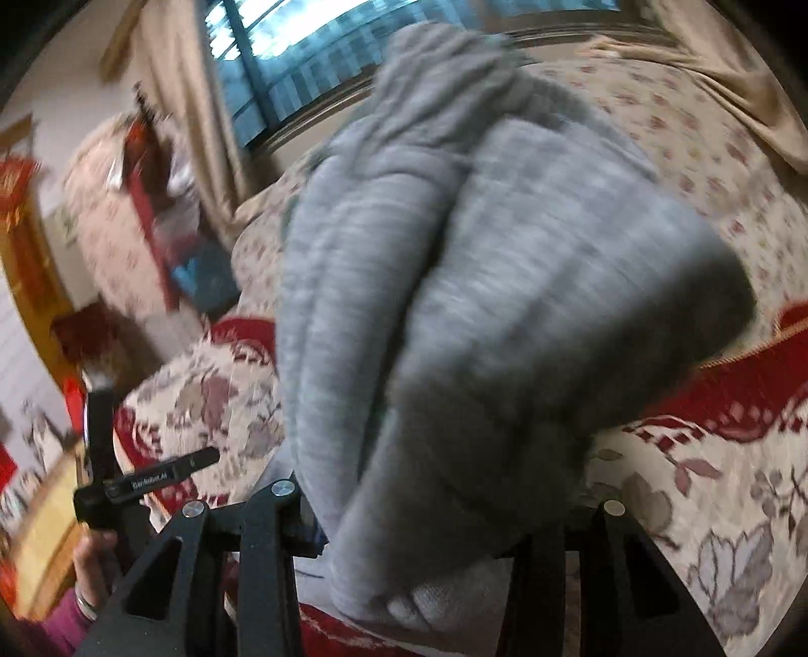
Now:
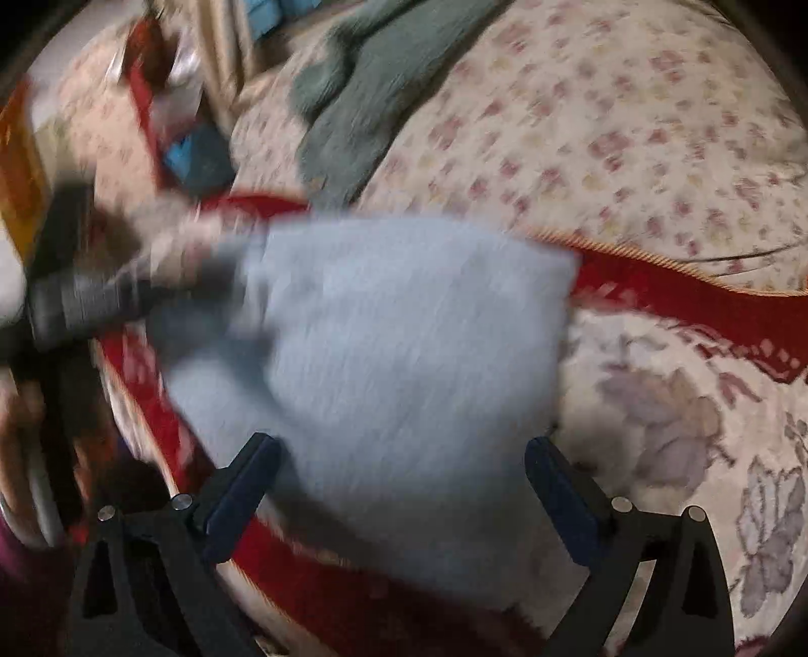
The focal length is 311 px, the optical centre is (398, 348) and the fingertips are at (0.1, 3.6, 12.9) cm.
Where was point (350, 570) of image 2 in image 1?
[375, 649]
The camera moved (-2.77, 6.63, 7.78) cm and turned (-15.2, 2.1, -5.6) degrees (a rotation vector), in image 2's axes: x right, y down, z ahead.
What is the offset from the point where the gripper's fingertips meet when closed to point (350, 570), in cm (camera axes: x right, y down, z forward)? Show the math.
Same point in image 1: (375, 649)
Lens distortion: too large to triangulate
Depth by eye: about 15.7 cm
Right of the camera: about -3.0 cm
Down from the camera: about 14.0 cm
From the fingertips = (right, down, depth) - fingertips = (-3.0, 14.0, 15.7) - (0.1, 3.6, 12.9) = (-3.1, 10.4, 2.8) cm
Would the fingertips close on that exact spot? no
